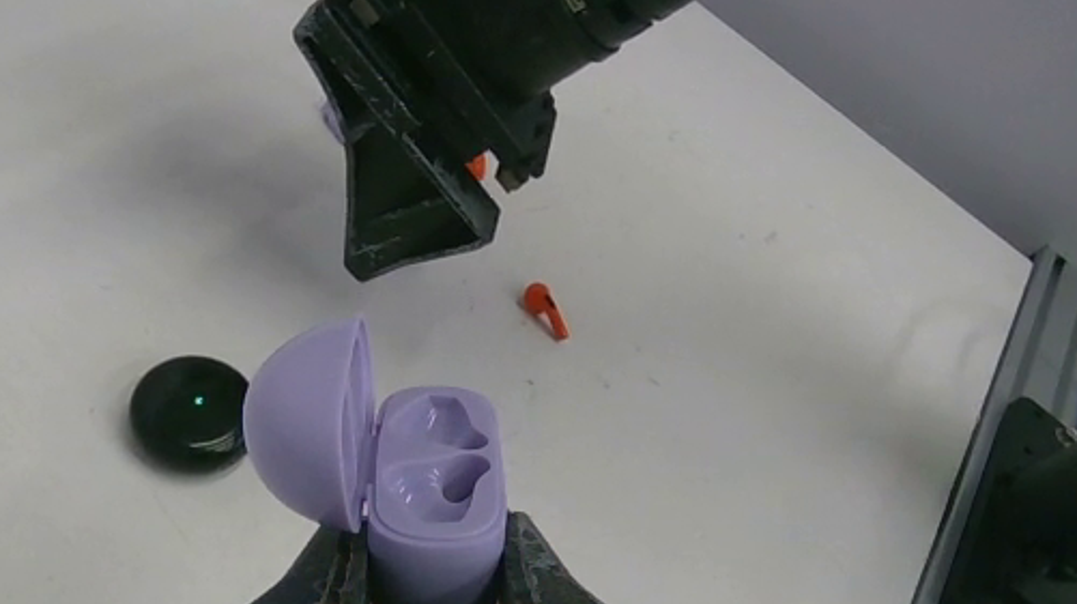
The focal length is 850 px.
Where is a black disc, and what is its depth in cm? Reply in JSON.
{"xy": [188, 400], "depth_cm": 31.7}
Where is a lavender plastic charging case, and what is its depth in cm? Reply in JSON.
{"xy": [411, 469], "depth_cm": 12.7}
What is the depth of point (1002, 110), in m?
0.633
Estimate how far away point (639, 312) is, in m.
0.459
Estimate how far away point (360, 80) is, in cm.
28.3
